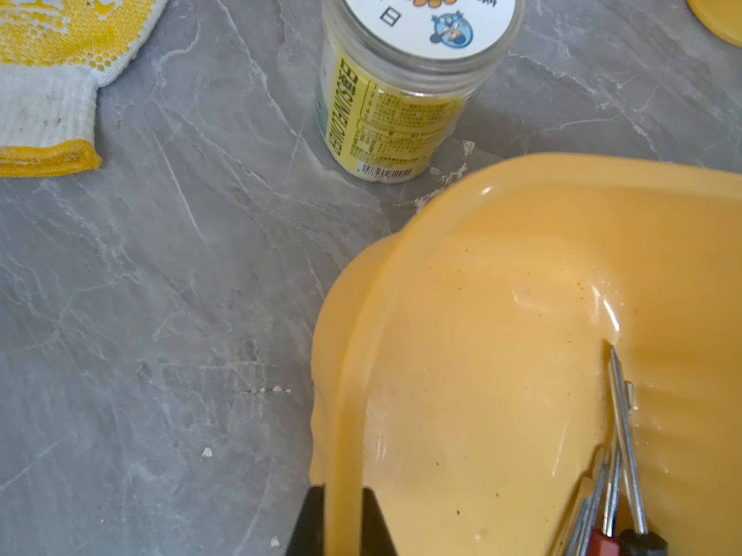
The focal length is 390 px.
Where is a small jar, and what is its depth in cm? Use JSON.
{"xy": [420, 19], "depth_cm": 14.5}
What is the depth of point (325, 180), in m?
0.216
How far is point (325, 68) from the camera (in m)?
0.179
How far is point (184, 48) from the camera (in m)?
0.222
